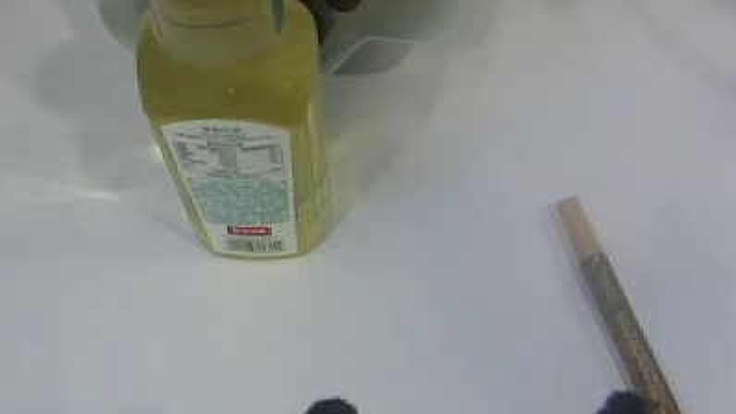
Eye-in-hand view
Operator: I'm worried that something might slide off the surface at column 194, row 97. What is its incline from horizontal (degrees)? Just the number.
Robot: 57
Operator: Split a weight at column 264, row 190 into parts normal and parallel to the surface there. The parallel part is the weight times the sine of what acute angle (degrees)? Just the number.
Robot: 90
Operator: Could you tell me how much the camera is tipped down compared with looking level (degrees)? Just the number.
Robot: 64
